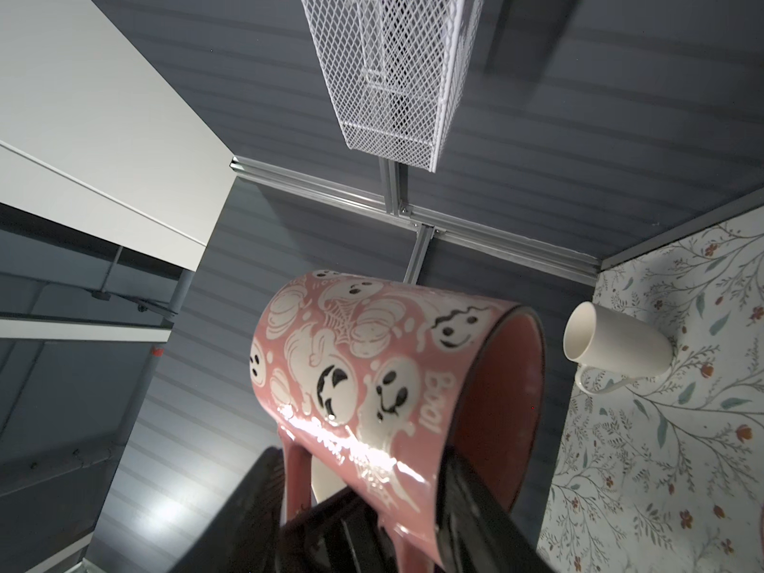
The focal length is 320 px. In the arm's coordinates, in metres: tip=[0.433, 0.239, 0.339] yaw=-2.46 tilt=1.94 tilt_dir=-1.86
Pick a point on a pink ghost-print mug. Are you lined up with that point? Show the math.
Pink ghost-print mug: at (392, 371)
Spot straight below the gripper: right of the image
Gap right in the image ≈ 0.022 m (as if seen from straight overhead; perspective puts the point's pixel left of the landing spot)
Gap up in the image ≈ -0.018 m
Image right, in the arm's axes = (cos(yaw), sin(yaw)) = (cos(-2.46), sin(-2.46)) = (-0.777, -0.630)
Image up, in the arm's axes = (-sin(yaw), cos(yaw)) = (0.630, -0.777)
Move = gap right × image right + gap up × image up = 0.022 × (-0.777, -0.630) + (-0.018) × (0.630, -0.777) = (-0.028, 0.000) m
New position = tip + move = (0.433, 0.239) + (-0.028, 0.000) = (0.405, 0.239) m
Distance to move = √((-0.028)² + 0.000²) = 0.028 m
Lined up (within 0.02 m)? 0.028 ≥ 0.02, so no
